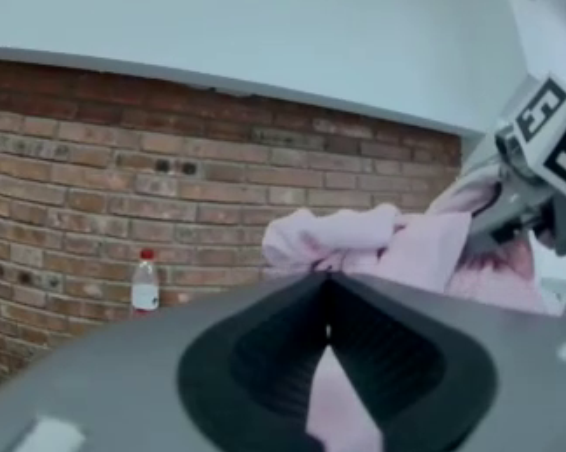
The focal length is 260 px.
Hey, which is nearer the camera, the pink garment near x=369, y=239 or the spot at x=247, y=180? the pink garment near x=369, y=239
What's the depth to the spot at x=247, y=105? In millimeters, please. 718 millimeters
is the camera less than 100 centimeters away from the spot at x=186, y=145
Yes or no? yes
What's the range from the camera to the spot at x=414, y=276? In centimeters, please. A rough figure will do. 20 centimeters
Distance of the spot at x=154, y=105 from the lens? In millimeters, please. 652 millimeters
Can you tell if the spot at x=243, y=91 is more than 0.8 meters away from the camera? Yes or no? no
